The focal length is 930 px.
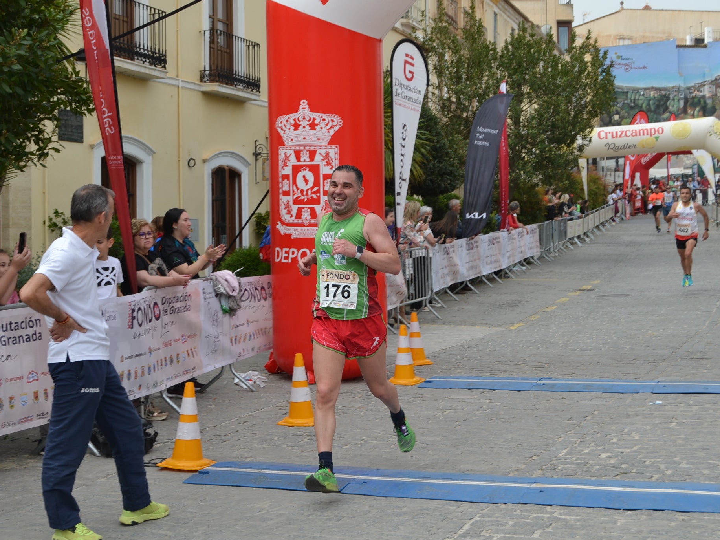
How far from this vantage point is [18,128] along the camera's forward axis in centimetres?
818

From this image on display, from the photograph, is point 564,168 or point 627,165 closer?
point 564,168

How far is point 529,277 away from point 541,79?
7.45 meters

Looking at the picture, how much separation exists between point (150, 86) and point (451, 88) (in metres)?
11.0

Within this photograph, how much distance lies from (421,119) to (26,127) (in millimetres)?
16620

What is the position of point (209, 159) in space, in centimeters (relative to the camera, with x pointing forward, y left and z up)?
(1892, 309, 227)

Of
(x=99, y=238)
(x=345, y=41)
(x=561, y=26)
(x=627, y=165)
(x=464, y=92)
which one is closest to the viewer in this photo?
(x=99, y=238)

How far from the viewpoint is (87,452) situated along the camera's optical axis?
646cm

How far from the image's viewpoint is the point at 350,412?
795cm

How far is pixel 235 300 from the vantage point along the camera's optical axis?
909 cm

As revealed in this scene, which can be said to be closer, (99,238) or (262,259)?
(99,238)

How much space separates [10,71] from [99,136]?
8357 millimetres

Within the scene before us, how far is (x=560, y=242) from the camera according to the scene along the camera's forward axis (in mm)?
29324

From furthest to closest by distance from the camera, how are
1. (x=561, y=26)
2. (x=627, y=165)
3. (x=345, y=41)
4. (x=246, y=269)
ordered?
(x=561, y=26)
(x=627, y=165)
(x=246, y=269)
(x=345, y=41)

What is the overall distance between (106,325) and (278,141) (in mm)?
4711

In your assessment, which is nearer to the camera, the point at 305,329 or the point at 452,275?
the point at 305,329

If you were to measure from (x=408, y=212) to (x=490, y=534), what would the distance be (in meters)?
10.7

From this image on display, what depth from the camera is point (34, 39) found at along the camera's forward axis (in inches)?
308

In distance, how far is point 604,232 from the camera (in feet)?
132

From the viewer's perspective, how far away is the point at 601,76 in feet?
98.6

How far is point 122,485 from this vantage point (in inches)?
195

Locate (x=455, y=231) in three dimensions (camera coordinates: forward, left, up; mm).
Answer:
(17785, -1822, 740)

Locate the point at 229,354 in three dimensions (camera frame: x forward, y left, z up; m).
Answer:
(9.14, 1.29, -0.83)
